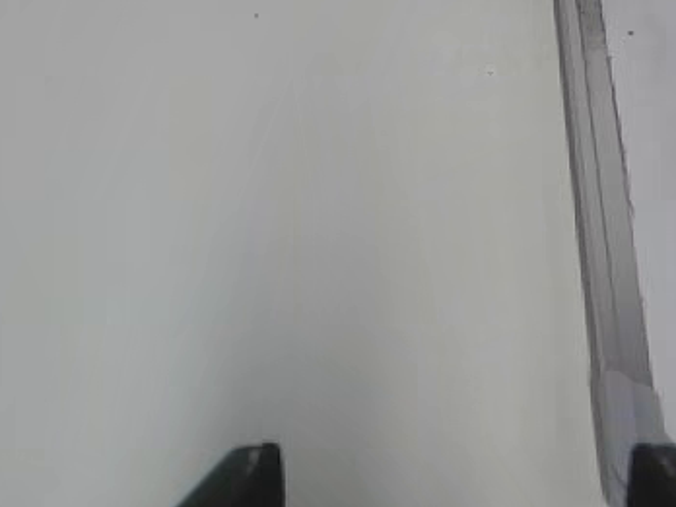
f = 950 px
At what distance from the camera does the tabletop near (x=187, y=177) appear?
A. 0.418 m B. 0.214 m C. 1.587 m D. 0.814 m
A
Pick the nearer of the point at (x=210, y=142) and the point at (x=296, y=461).
A. the point at (x=296, y=461) B. the point at (x=210, y=142)
A
Let me know the depth of the point at (x=581, y=234).
A. 0.641 m B. 0.378 m C. 1.089 m
B
Judging from the image, how far is the point at (x=581, y=234) from the tabletop near (x=187, y=177)?
A. 0.542 m B. 0.971 m C. 0.303 m D. 0.169 m
D
Tell me the distance between the point at (x=212, y=447) and the point at (x=210, y=142).
A. 0.080 m B. 0.241 m C. 0.139 m
C
